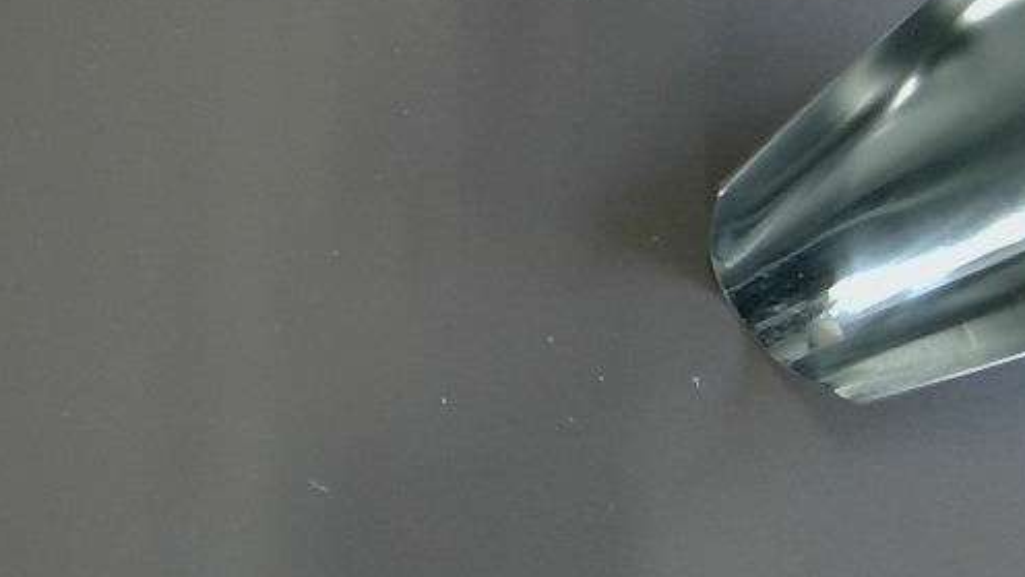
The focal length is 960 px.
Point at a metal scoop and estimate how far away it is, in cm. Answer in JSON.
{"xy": [918, 234], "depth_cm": 26.3}
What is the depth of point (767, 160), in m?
0.274
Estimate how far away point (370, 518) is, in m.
0.292
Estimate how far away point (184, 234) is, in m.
0.311
